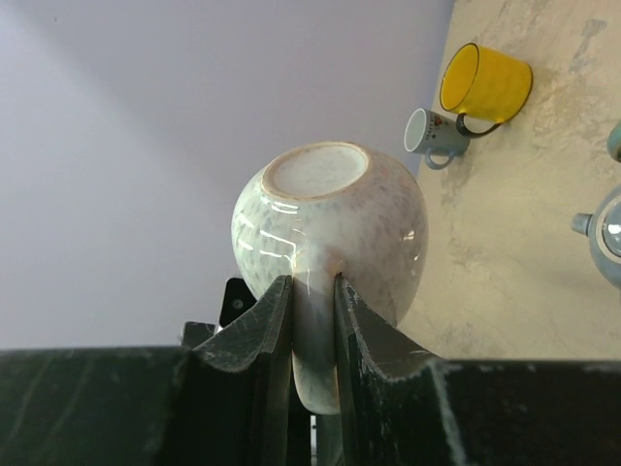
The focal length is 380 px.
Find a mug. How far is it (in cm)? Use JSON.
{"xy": [486, 83], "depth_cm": 47.1}
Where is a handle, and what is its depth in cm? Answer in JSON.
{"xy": [317, 262], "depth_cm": 13.5}
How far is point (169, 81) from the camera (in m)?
0.688
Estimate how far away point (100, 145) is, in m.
0.678
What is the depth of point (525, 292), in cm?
44.4
